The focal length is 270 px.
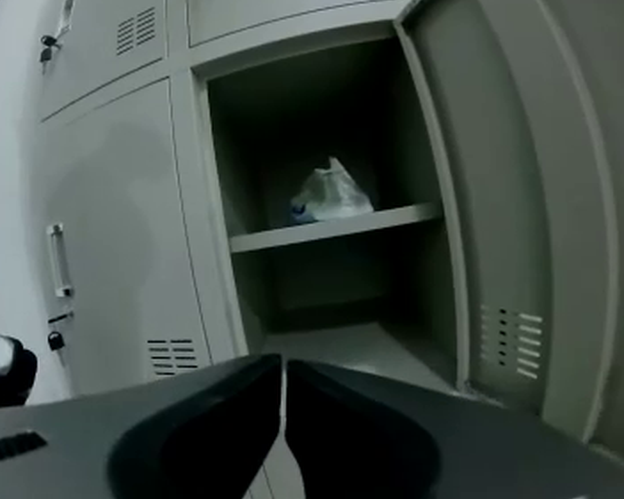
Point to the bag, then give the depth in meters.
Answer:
(333, 190), 0.367 meters

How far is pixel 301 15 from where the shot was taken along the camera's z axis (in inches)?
9.57

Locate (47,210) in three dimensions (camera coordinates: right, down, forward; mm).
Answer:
(-400, -52, 295)

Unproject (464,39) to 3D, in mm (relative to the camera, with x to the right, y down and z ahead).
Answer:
(141, -182, 183)

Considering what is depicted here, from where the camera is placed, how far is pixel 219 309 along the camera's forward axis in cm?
28.5

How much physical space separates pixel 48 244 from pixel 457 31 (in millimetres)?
576

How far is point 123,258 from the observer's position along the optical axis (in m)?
0.289

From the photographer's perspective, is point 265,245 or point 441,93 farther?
point 265,245

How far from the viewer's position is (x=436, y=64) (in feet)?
0.742

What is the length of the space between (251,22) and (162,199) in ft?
0.780

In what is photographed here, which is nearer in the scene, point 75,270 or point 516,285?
point 516,285

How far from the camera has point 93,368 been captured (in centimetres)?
31.3

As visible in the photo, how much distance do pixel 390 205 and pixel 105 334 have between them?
58.3 cm

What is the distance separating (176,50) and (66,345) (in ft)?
1.520

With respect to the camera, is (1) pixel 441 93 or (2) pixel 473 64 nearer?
(2) pixel 473 64

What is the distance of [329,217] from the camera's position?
358 millimetres

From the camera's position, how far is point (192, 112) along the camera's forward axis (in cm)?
26.4

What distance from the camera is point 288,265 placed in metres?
0.686
